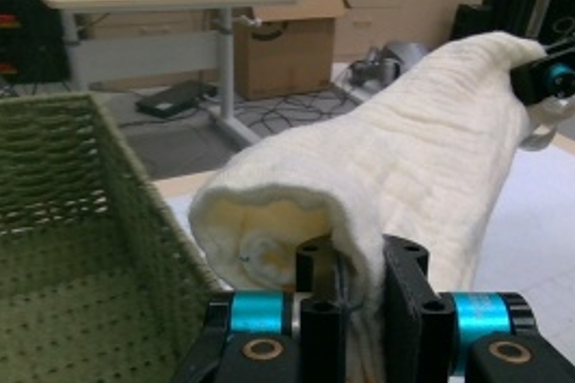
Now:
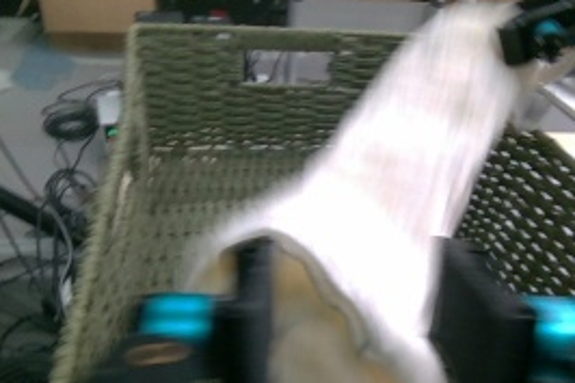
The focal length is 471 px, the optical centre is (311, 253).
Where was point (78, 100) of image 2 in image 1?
out of view
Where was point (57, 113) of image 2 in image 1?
out of view
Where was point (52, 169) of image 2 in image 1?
out of view
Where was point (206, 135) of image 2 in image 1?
out of view
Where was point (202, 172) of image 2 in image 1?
out of view
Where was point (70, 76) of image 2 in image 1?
out of view
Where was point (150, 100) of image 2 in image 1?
out of view
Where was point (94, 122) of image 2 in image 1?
out of view
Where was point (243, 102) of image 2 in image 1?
out of view
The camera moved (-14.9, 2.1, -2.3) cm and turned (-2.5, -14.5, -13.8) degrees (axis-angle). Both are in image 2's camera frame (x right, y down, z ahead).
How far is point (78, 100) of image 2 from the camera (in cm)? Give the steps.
Same point in image 1: out of view, so can't triangulate
Depth by eye ≈ 188.2 cm
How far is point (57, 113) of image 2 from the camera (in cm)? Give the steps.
Same point in image 1: out of view, so can't triangulate
Depth by eye ≈ 177.9 cm
